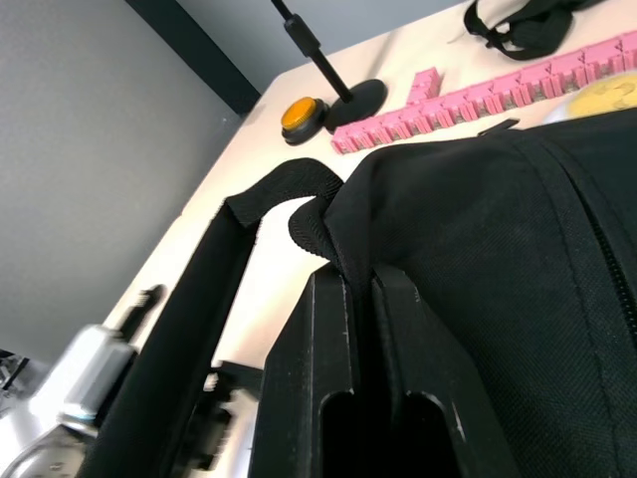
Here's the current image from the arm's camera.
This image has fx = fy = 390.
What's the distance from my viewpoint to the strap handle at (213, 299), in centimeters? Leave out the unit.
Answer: 11.7
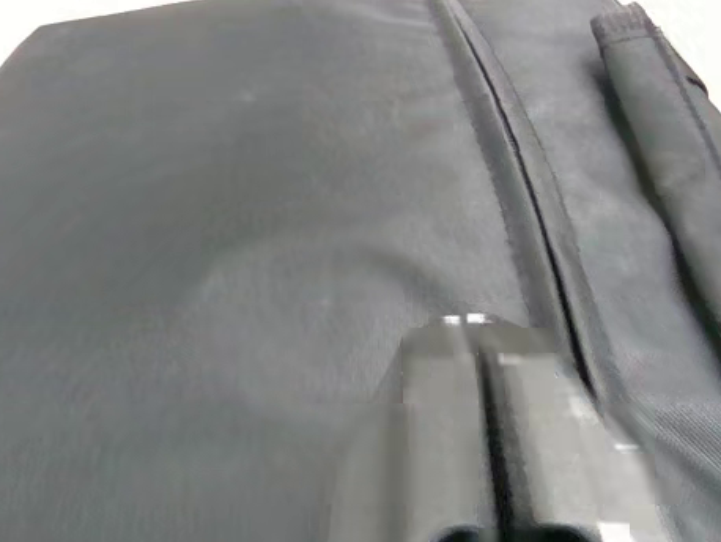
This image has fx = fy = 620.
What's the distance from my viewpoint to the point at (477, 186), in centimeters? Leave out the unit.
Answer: 14.9
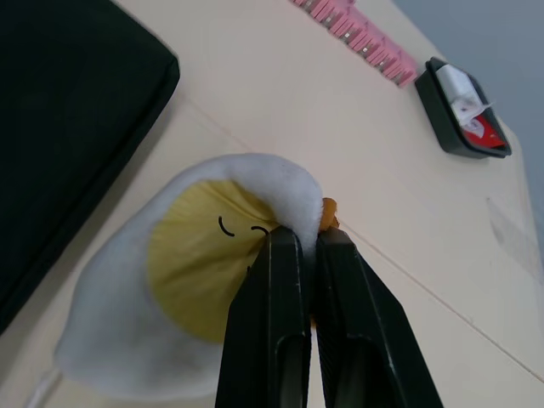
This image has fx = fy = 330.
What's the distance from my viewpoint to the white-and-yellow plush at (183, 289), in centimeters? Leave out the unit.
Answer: 10.2
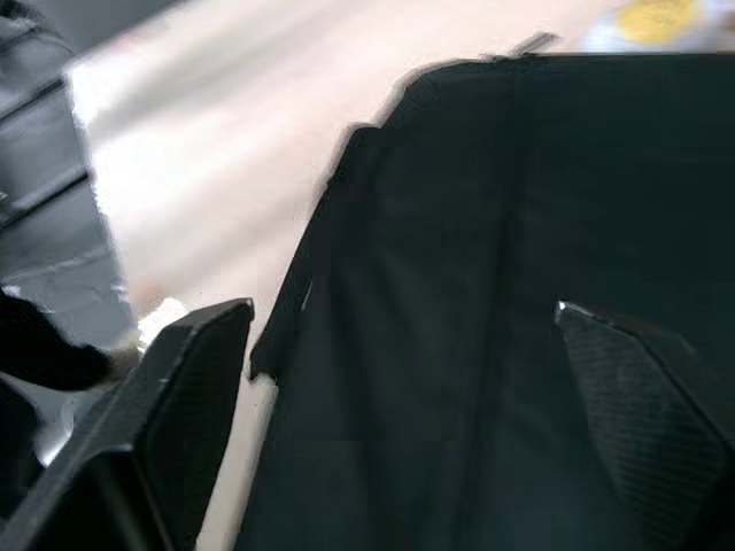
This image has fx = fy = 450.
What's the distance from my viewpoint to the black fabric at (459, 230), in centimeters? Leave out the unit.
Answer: 23.0
